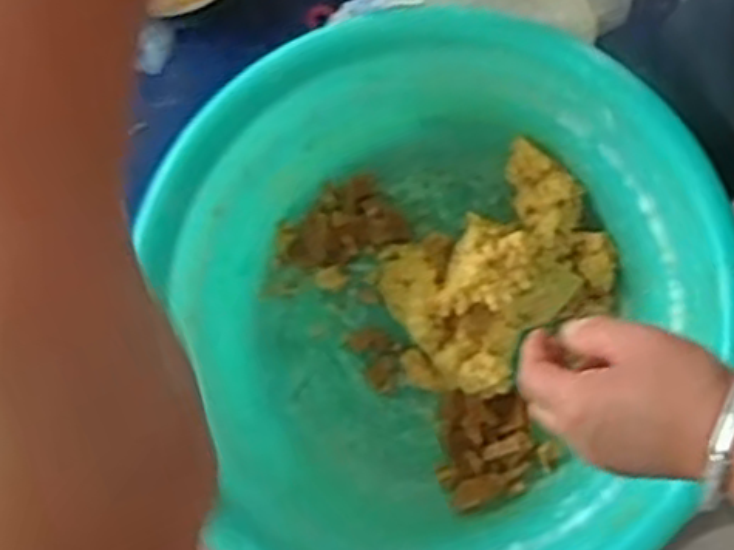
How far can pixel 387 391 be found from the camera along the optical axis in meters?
0.87

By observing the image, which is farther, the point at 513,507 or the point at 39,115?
the point at 513,507

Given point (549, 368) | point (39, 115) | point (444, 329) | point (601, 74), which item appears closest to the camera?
point (39, 115)

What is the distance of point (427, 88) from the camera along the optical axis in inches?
31.25

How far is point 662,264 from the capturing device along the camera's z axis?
781 millimetres

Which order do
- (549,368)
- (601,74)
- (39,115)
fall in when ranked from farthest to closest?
(601,74), (549,368), (39,115)

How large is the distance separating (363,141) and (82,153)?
2.187 feet

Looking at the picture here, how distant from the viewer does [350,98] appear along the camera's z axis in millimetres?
789

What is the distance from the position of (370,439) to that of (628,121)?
0.34 metres

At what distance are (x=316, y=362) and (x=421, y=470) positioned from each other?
12.8 centimetres

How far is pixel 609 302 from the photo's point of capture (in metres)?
0.85

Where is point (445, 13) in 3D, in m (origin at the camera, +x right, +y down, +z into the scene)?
(0.058, -0.191, 0.728)

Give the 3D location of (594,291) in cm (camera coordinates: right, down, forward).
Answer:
(19.3, 1.4, 84.7)

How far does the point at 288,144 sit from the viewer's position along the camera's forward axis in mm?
805

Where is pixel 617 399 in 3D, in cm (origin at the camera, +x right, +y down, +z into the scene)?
(11.9, 5.9, 47.5)

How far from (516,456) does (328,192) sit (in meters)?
0.27

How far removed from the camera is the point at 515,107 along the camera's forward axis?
31.60 inches

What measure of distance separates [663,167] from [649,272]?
0.317 feet

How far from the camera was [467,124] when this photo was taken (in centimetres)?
83.4

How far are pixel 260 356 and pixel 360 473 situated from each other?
0.424 feet

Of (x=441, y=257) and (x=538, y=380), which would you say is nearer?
(x=538, y=380)

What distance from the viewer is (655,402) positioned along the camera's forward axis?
466 millimetres

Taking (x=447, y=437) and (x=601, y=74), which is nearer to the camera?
(x=601, y=74)
